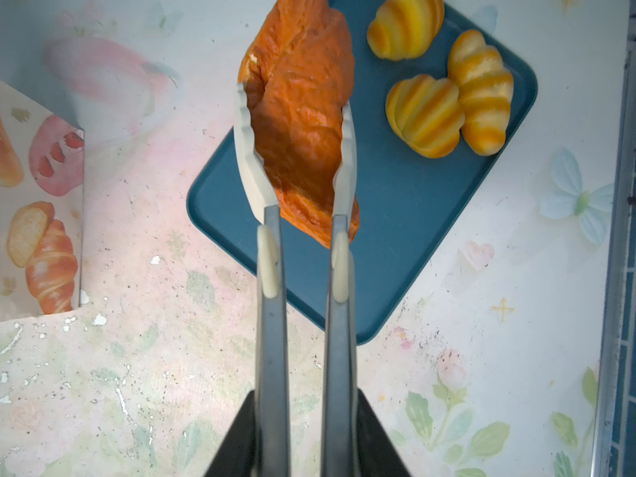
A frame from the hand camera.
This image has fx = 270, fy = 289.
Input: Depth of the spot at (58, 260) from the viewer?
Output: About 0.281 m.
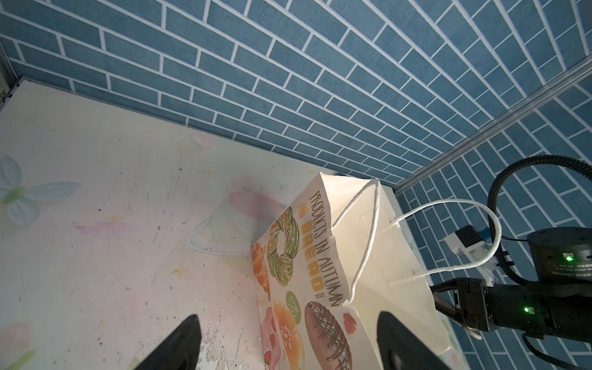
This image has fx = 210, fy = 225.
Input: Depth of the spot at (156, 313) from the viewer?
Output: About 0.326 m.
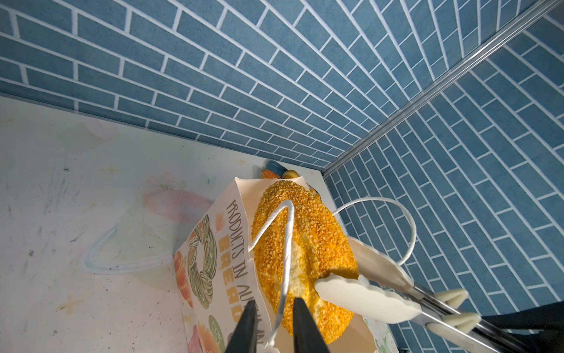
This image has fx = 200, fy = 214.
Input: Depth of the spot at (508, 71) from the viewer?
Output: About 0.584 m.
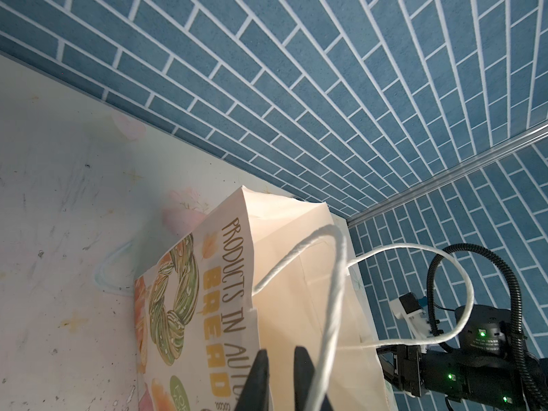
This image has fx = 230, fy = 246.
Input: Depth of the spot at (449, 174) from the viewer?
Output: About 0.781 m.
